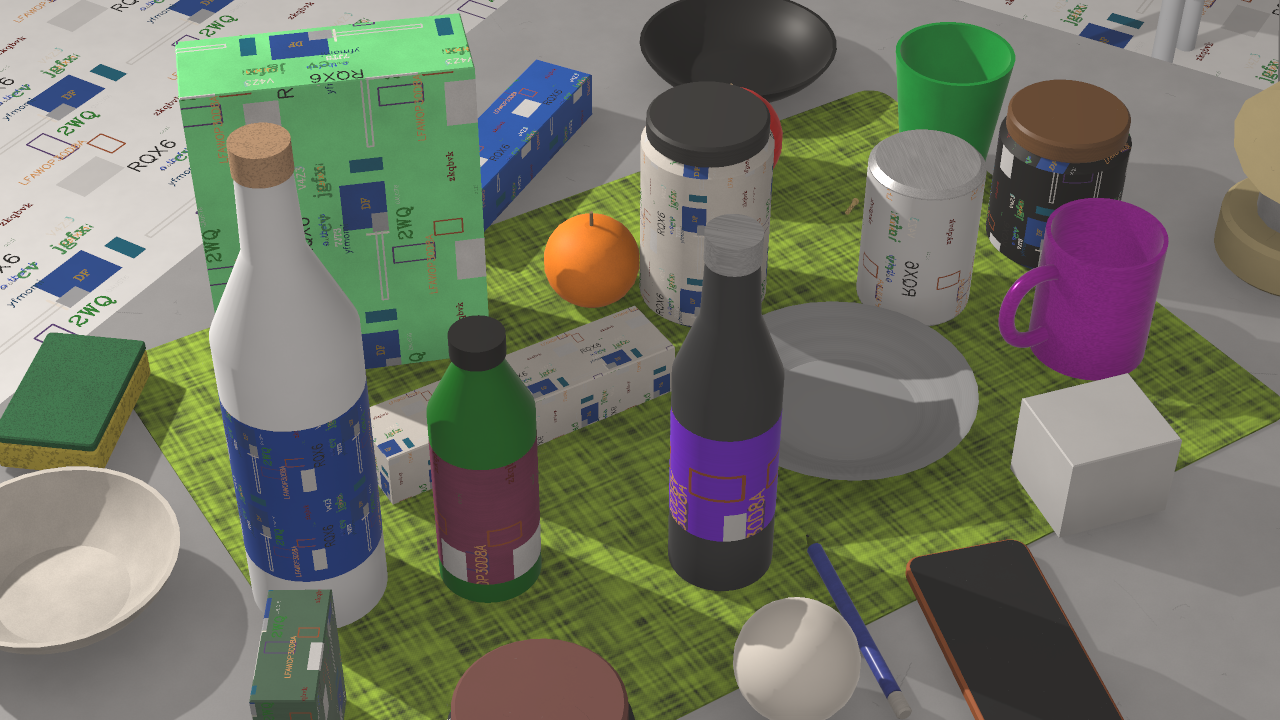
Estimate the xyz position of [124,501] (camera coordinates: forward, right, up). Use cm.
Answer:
(117.1, -29.6, -8.1)

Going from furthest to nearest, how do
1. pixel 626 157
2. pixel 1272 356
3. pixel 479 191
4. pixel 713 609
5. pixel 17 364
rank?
pixel 17 364 → pixel 626 157 → pixel 1272 356 → pixel 479 191 → pixel 713 609

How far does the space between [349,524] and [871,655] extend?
29.0 centimetres

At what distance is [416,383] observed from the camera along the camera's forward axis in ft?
4.21

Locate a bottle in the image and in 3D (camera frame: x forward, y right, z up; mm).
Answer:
(484,468), at (1076, -82, -57)

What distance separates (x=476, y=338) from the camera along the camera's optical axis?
1.05 m

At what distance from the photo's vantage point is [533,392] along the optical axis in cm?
122.3

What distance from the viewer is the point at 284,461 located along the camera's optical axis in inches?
41.05

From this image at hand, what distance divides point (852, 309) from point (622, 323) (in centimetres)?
15.2

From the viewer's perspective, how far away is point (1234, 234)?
135.8 cm

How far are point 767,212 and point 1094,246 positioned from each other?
8.38 inches

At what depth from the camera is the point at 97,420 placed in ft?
3.99

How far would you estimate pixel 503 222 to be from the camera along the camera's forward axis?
1.41m

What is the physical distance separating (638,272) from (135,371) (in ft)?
1.10

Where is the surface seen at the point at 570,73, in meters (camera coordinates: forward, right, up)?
(1.491, -0.051, 0.209)

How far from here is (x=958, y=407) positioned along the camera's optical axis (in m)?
1.25

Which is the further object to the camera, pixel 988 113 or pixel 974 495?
pixel 988 113

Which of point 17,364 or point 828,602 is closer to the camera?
point 828,602

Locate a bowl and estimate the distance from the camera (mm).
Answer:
(79, 556), 1166 mm
